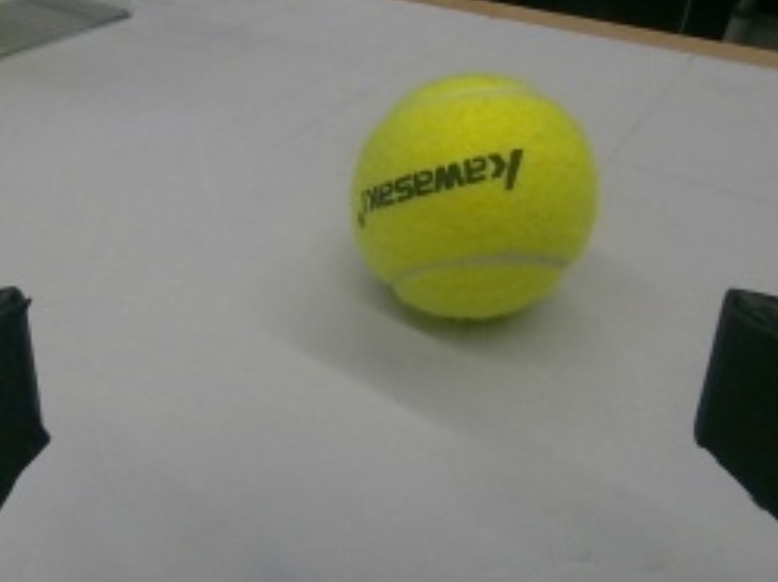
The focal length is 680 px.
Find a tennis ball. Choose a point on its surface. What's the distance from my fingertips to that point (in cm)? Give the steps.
Where the fingertips would meet: pixel (363, 331), depth: about 11.2 cm
Tennis ball: pixel (474, 182), depth: about 15.7 cm
Forward = object depth - fingertip depth = 15.7 - 11.2 = 4.5 cm
Right of the fingertips: about 2.9 cm
Down from the fingertips: about -3.2 cm
Straight-line distance = sqrt(forward^2 + right^2 + down^2) = sqrt(4.5^2 + 2.9^2 + (-3.2)^2) = 6.2 cm
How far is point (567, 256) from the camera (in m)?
0.171
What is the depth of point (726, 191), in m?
0.252
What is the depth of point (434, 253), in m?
0.165
